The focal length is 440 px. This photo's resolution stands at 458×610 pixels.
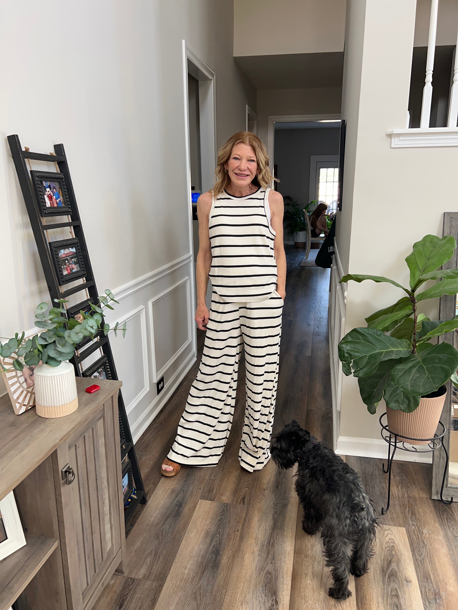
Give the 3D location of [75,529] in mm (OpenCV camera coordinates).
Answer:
(-418, 610, 1209)

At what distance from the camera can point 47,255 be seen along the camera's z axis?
1420mm

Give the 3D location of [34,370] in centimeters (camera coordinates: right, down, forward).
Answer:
(-55, 18, 125)

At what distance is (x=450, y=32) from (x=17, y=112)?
171 inches

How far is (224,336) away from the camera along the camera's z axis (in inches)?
78.2

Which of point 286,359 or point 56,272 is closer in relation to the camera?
point 56,272

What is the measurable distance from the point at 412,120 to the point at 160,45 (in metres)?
4.12

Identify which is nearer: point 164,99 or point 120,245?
point 120,245

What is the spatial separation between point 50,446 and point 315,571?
1.09 meters

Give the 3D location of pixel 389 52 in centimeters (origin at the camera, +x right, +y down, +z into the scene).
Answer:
(66, -105, 184)

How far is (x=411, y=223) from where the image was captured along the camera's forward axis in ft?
6.56

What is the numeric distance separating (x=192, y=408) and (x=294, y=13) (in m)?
4.13

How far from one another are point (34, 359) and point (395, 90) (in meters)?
1.74

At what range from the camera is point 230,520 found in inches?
72.1

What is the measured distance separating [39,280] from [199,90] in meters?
2.92

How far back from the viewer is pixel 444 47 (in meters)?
4.31

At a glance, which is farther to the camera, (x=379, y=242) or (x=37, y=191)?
(x=379, y=242)

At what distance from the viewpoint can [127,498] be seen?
5.93 ft

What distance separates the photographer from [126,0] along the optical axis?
2.09 metres

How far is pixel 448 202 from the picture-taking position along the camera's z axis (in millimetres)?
1954

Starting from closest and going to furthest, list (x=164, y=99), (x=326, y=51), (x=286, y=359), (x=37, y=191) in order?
(x=37, y=191) < (x=164, y=99) < (x=286, y=359) < (x=326, y=51)

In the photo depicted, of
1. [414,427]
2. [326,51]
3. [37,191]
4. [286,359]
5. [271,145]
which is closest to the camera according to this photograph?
[37,191]

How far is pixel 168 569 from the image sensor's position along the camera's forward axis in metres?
1.59
